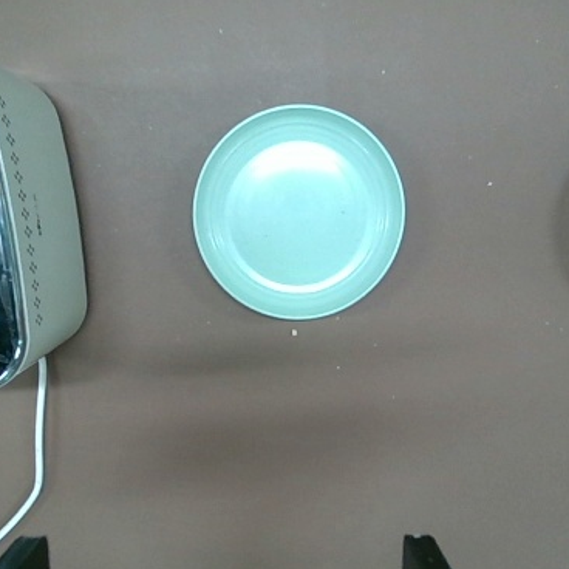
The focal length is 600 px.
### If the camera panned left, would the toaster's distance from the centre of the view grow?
No

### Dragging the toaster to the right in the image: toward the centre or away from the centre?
Toward the centre

